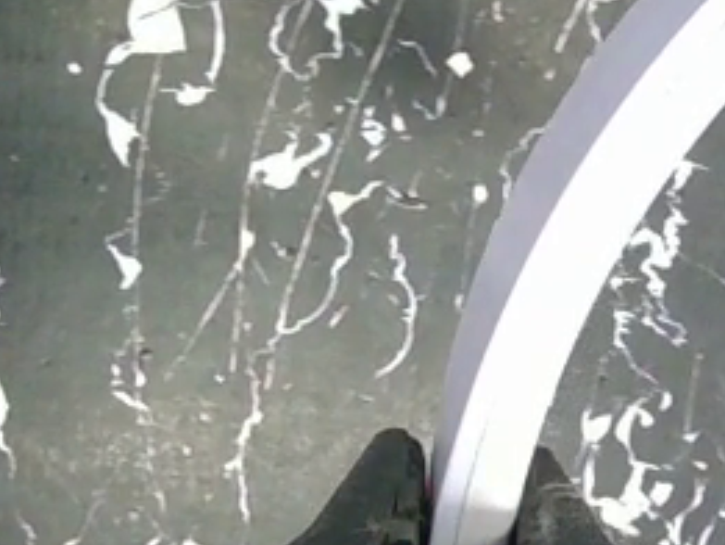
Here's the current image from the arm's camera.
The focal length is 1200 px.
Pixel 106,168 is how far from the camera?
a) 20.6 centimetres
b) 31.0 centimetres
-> b) 31.0 centimetres
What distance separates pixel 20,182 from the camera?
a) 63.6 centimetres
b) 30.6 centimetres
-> b) 30.6 centimetres
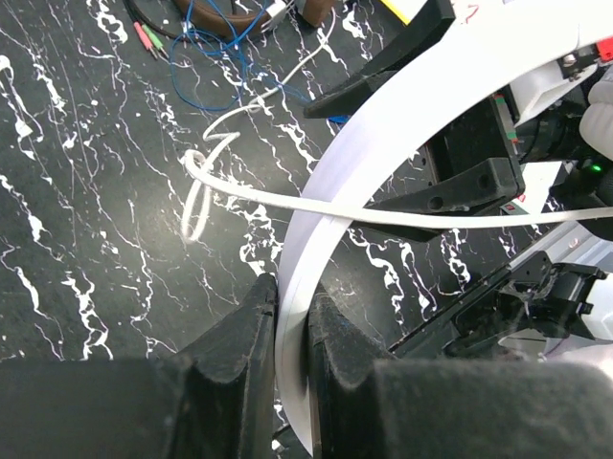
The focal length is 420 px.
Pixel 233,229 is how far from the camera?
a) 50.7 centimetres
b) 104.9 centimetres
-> a) 50.7 centimetres
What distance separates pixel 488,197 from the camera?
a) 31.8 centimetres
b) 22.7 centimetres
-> b) 22.7 centimetres
